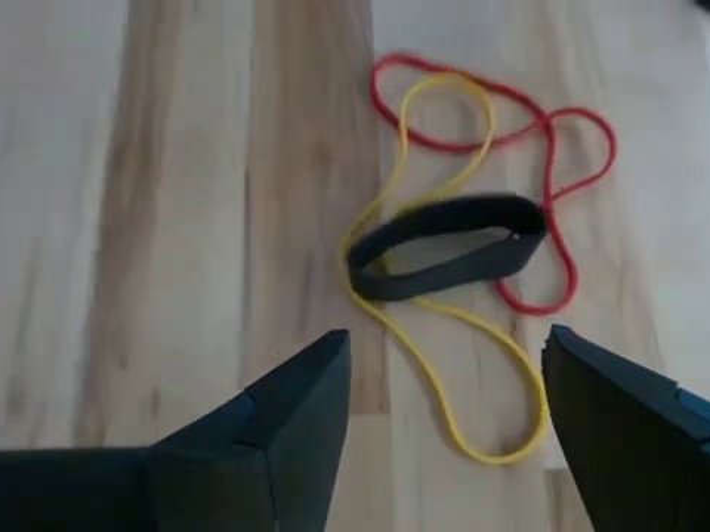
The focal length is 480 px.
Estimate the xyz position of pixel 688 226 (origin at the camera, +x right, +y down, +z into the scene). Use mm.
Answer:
(117, -14, 155)

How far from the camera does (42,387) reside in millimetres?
144

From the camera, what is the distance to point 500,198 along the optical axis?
0.134m

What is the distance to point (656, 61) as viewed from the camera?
0.175 meters

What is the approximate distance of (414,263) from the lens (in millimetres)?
152

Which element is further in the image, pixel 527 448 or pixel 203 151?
pixel 203 151

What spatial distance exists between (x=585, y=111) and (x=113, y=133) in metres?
0.162

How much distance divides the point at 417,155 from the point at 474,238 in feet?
0.116

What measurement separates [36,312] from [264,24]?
12.2cm

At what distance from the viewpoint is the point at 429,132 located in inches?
6.54

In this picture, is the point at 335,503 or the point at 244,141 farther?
the point at 244,141

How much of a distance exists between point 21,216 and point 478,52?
0.163m

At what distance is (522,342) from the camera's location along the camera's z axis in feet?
0.476

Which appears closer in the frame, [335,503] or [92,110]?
[335,503]

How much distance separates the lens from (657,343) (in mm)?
144

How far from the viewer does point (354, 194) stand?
0.524 feet

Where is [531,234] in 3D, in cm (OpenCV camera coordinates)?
(5.0, -0.9, 13.2)
